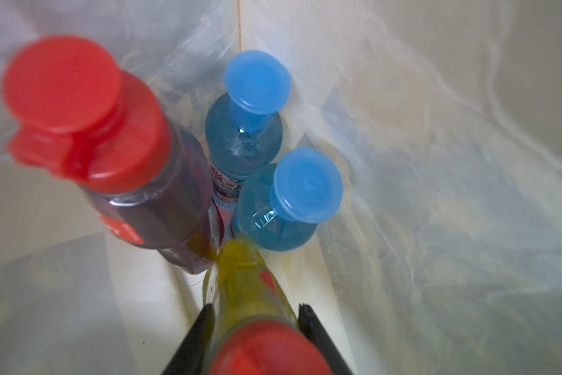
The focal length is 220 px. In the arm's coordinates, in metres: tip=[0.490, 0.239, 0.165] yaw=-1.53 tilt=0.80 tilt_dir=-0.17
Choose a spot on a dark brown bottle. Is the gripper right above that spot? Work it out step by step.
Dark brown bottle: at (153, 200)
Where the gripper would land: (263, 316)
Offset right in the picture ≈ -0.042 m
Offset up in the picture ≈ 0.037 m
Picture right, in the arm's axes = (cos(yaw), sin(yaw)) = (cos(-1.53), sin(-1.53)) = (0.041, -0.999)
Picture up, in the arm's axes = (-sin(yaw), cos(yaw)) = (0.999, 0.041)
Move = offset right × picture right + offset up × picture up = -0.042 × (0.041, -0.999) + 0.037 × (0.999, 0.041) = (0.035, 0.043) m
New position = tip + move = (0.490, 0.239) + (0.035, 0.043) = (0.525, 0.282) m
Length of the move = √(0.035² + 0.043²) = 0.055 m
Lined up (within 0.02 m)? 0.055 ≥ 0.02, so no
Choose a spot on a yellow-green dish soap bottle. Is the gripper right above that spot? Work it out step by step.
Yellow-green dish soap bottle: at (244, 278)
Where the gripper would land: (263, 316)
Offset right in the picture ≈ -0.010 m
Offset up in the picture ≈ 0.015 m
Picture right, in the arm's axes = (cos(yaw), sin(yaw)) = (cos(-1.53), sin(-1.53)) = (0.041, -0.999)
Picture up, in the arm's axes = (-sin(yaw), cos(yaw)) = (0.999, 0.041)
Move = offset right × picture right + offset up × picture up = -0.010 × (0.041, -0.999) + 0.015 × (0.999, 0.041) = (0.015, 0.011) m
New position = tip + move = (0.490, 0.239) + (0.015, 0.011) = (0.505, 0.250) m
Length of the move = √(0.015² + 0.011²) = 0.019 m
Lined up (within 0.02 m)? 0.019 < 0.02, so yes
